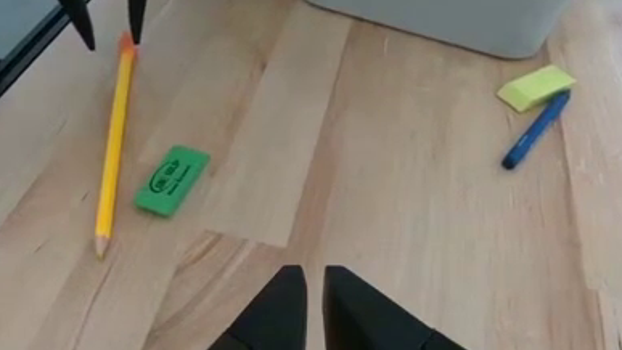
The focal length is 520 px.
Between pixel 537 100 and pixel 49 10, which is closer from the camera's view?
pixel 537 100

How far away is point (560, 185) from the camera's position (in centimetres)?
29.0

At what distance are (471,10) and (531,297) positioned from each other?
19.7cm

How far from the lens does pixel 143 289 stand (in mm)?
227

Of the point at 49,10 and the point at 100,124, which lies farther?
the point at 49,10

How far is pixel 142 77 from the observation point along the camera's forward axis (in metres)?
0.330

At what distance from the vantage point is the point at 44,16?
372mm

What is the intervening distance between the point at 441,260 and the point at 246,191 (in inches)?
4.04

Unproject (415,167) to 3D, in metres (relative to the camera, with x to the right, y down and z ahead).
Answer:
(0.057, -0.004, 0.291)

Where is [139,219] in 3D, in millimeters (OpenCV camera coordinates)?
(-86, 22, 253)

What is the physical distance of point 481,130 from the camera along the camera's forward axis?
0.316 metres

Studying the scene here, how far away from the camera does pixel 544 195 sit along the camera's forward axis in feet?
0.932

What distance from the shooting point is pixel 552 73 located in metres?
0.350

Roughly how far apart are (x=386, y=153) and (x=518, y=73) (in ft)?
0.410

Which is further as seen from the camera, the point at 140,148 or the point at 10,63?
the point at 10,63

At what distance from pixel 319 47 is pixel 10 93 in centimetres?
20.3

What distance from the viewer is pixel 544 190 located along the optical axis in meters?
0.287
